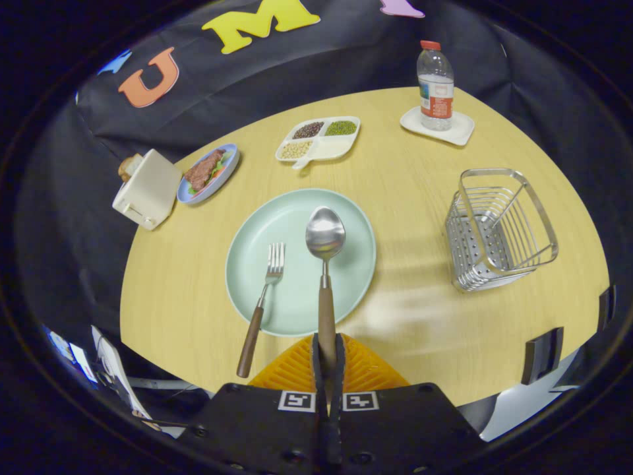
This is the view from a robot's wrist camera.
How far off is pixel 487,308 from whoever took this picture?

16.3 centimeters.

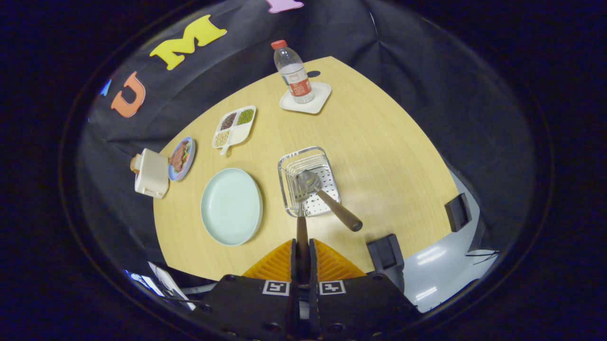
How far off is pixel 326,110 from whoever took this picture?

36.3 centimeters.

